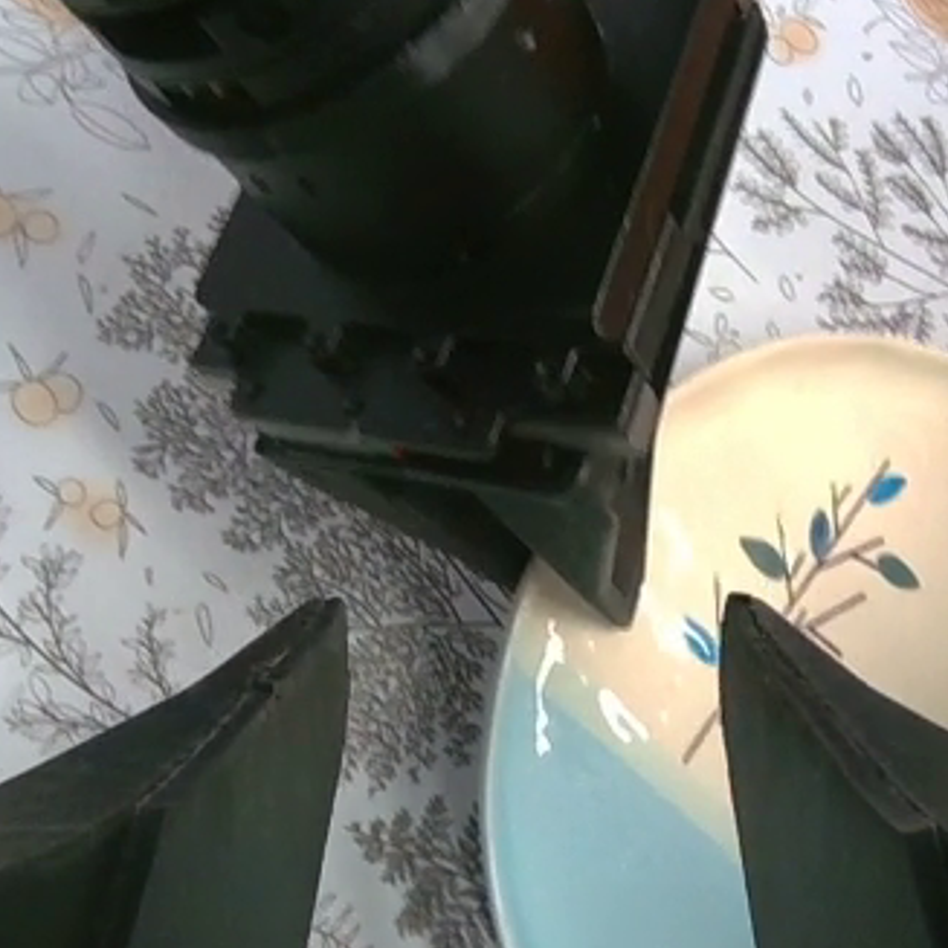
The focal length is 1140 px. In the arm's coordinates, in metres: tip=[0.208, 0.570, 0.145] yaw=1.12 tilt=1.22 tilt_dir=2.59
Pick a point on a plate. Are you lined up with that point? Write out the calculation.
Plate: pixel (868, 482)
Where the gripper would land if it went straight down: (397, 732)
Gap right in the image ~ 0.113 m
Gap up in the image ~ 0.063 m
Image right, in the arm's axes = (cos(yaw), sin(yaw)) = (cos(1.12), sin(1.12)) = (0.436, 0.900)
Image up, in the arm's axes = (-sin(yaw), cos(yaw)) = (-0.900, 0.436)
Move = gap right * image right + gap up * image up = 0.113 * (0.436, 0.900) + 0.063 * (-0.900, 0.436) = (-0.007, 0.129) m
Target = tip + move = (0.208, 0.570) + (-0.007, 0.129) = (0.201, 0.699) m
Distance to move = sqrt((-0.007)**2 + 0.129**2) = 0.129 m
Lined up (within 0.02 m)? 0.129 >= 0.02, so no
